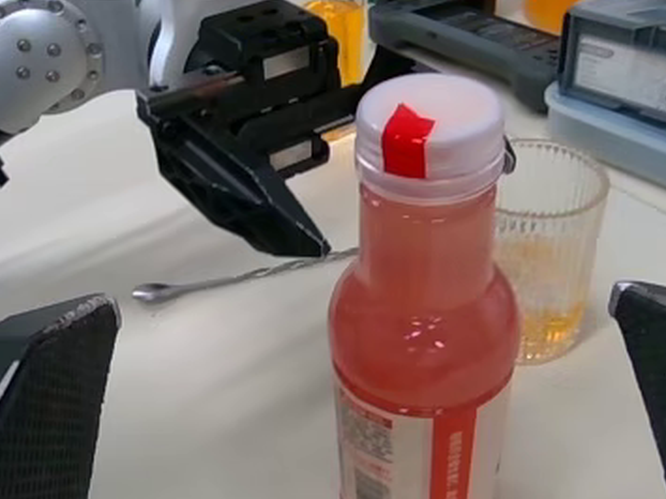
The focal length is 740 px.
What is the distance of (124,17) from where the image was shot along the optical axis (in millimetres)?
294

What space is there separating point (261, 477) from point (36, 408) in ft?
0.864

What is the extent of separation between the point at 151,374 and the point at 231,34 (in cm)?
18.4

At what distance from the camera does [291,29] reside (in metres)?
0.282

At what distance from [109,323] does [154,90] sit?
0.217 m

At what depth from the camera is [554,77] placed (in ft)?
1.776

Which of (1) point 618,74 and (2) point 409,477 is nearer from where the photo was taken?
(2) point 409,477

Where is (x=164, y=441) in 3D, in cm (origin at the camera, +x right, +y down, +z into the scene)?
(-7.9, 8.9, 33.7)

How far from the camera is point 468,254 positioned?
19.9 centimetres

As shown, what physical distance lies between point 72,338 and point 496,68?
546mm

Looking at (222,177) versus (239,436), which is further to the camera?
(239,436)

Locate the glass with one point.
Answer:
(548,241)

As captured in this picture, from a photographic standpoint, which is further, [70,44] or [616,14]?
[616,14]

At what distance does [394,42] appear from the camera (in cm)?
66.3

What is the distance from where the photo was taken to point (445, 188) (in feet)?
0.597

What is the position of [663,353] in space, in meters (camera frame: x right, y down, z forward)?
(0.041, 0.013, 0.093)

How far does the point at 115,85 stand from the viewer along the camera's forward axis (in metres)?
0.312

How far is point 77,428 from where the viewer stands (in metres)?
0.083
